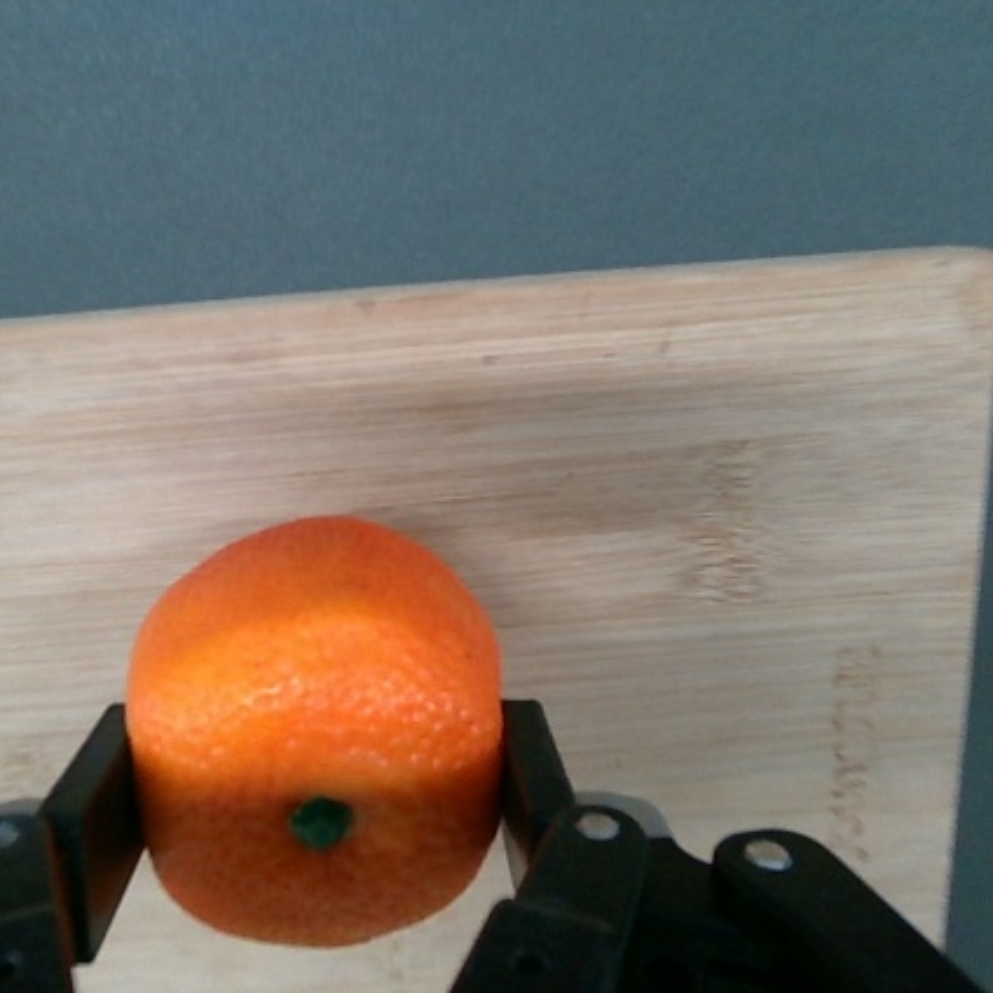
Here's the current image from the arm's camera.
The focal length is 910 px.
Determine whether the orange seen at [312, 759] is wider than 12 cm. Reply YES or NO. NO.
Could you tell me how far apart the board seen at [682, 481] and the orange seen at [312, 759] really are in cm? Just the number. 10.0
For this photo, is the orange seen at [312, 759] or the board seen at [682, 481] closer to the camera? orange
